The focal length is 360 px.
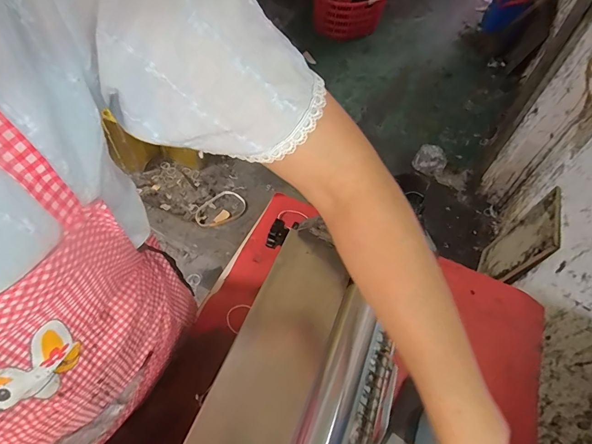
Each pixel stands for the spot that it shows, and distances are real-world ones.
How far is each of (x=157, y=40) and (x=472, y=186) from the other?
2010 millimetres

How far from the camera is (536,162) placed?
1.561 metres

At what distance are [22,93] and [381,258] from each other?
0.233 m

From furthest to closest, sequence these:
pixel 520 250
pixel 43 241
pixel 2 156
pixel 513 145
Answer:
pixel 513 145 > pixel 520 250 > pixel 43 241 > pixel 2 156

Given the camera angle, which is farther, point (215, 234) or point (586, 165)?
point (215, 234)

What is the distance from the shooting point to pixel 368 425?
1.302 ft

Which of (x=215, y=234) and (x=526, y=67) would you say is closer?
(x=215, y=234)

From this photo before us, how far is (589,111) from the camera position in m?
1.311

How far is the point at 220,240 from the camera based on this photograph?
1.518 meters

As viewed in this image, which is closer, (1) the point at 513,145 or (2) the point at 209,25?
(2) the point at 209,25

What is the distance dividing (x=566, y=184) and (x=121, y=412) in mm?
1512

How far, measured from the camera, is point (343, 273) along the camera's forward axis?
1.620 feet

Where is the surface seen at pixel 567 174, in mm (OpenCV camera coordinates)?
(1006, -174, 1301)

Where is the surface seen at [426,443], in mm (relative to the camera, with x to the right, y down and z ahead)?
(174, 296, 471)

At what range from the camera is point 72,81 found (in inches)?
7.51

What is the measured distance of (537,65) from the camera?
2161mm

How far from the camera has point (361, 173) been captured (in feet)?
0.889

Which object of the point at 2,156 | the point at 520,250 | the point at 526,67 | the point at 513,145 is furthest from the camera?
the point at 526,67

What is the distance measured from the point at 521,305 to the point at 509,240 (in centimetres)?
94.2

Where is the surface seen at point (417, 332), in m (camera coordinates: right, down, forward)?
(0.087, 0.079, 0.253)

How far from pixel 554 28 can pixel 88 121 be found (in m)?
2.796

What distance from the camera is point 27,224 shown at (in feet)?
0.620

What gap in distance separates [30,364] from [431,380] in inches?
10.98
